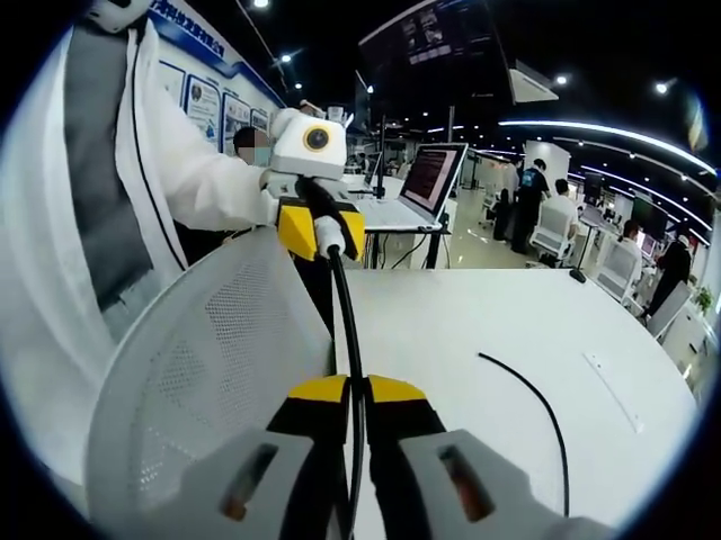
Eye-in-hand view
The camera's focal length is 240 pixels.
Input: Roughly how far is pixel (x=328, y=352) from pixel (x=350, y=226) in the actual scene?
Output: 29.1 cm
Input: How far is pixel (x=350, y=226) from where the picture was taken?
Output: 17.0 cm
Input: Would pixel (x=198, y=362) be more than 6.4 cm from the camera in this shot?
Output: Yes
